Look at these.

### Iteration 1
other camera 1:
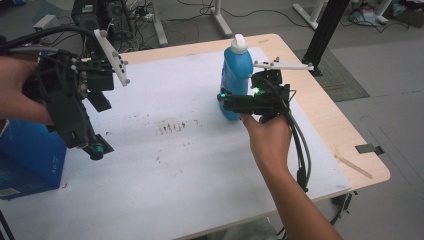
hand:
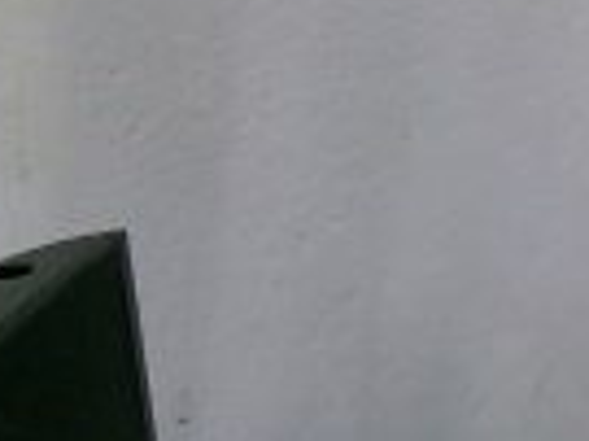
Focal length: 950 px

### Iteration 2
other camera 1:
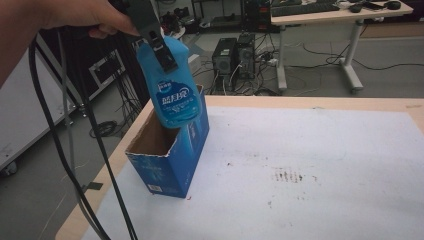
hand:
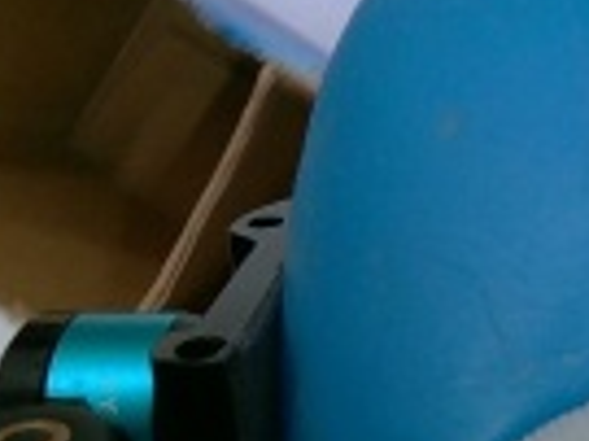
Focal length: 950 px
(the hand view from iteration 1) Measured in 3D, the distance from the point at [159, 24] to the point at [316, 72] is 3.9 cm.
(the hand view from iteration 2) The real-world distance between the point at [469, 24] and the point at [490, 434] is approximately 3.7 cm.
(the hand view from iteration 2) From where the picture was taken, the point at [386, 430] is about 7.8 cm away.
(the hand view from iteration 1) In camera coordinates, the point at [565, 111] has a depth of 23.3 cm.
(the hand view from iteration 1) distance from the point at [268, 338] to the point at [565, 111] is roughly 9.7 cm
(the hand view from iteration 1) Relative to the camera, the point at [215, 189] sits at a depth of 24.8 cm.
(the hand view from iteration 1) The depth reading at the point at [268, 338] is 25.4 cm.
